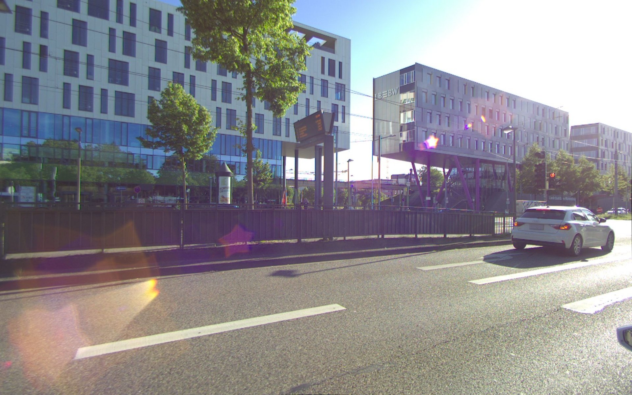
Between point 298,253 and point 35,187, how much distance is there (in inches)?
1547

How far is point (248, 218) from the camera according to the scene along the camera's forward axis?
25.4 feet

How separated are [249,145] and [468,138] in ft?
238

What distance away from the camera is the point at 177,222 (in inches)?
272

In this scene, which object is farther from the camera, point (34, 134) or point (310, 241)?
point (34, 134)

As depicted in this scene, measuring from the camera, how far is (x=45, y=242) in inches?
229

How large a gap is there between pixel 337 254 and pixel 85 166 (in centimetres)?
3877

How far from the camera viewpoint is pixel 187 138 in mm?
17016

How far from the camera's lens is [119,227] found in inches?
252

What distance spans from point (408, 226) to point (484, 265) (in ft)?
10.9

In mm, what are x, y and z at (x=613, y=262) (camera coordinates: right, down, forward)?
(7571, 1542, 8308)

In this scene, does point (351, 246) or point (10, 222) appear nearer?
point (10, 222)

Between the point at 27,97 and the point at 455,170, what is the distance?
77.1 m

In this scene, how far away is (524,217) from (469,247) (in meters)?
1.97

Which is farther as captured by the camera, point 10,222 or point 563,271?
point 563,271

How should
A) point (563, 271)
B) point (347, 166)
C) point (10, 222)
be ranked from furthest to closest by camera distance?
point (347, 166)
point (563, 271)
point (10, 222)

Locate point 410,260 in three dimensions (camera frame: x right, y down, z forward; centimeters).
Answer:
(221, 139, 774)

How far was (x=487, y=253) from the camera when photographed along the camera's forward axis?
9048 millimetres

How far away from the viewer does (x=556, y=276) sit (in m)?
6.53

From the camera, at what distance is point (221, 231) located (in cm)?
745

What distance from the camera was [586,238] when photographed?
393 inches

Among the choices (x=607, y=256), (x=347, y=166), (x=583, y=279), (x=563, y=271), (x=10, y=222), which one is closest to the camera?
(x=10, y=222)

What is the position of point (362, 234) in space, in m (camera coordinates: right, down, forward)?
(1.30, 1.00, 9.60)
